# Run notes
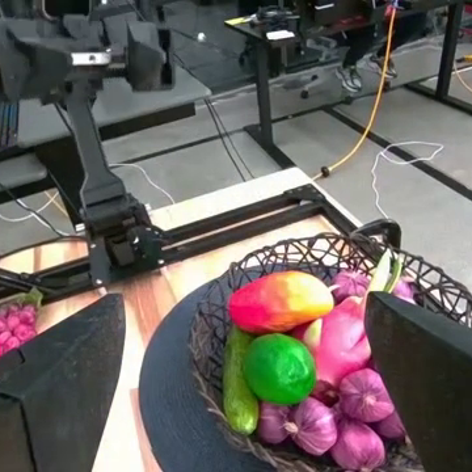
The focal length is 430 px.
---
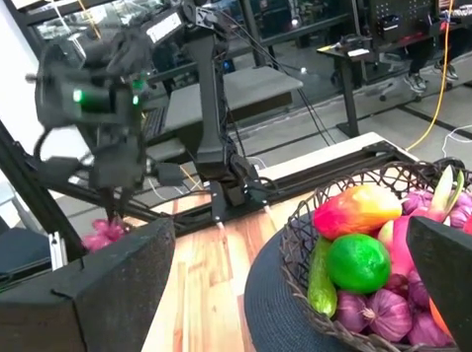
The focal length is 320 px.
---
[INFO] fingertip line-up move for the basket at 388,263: right by 121 millimeters; down by 156 millimeters
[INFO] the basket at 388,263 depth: 344 millimeters
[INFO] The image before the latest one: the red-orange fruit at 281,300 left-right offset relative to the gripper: right by 61 millimeters
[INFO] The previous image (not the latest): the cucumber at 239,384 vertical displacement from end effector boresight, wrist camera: down by 237 millimeters
